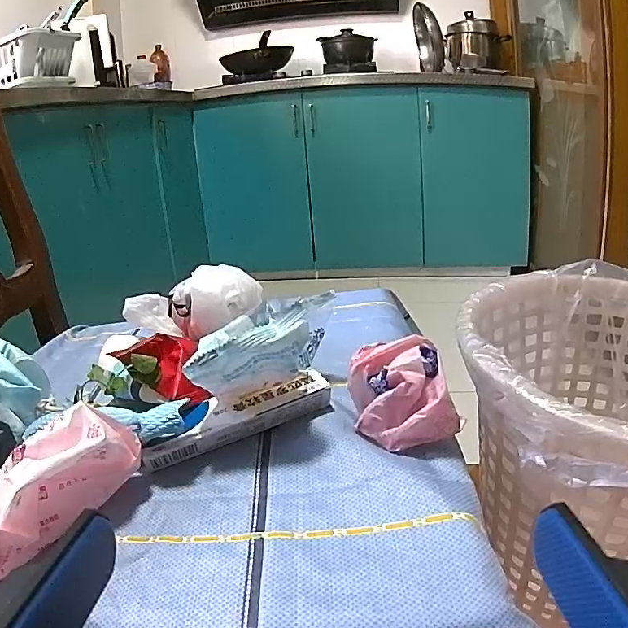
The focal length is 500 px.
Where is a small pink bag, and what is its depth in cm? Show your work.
Location: (403, 394)
Edges: (387, 342), (414, 447)
Apparent size = sqrt((414 - 387)^2 + (447 - 342)^2) = 108 px
Physical size: about 6.7 cm
Depth = focal length * physical size / apparent size = 500 * 6.7 / 108 = 31.0 cm
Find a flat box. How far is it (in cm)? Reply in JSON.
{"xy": [245, 415], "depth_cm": 32.5}
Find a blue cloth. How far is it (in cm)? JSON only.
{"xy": [334, 598], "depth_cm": 21.6}
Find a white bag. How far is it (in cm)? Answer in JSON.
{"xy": [212, 297], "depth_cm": 36.0}
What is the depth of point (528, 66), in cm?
156.9
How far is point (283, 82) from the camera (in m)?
1.59
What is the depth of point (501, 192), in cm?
173.5
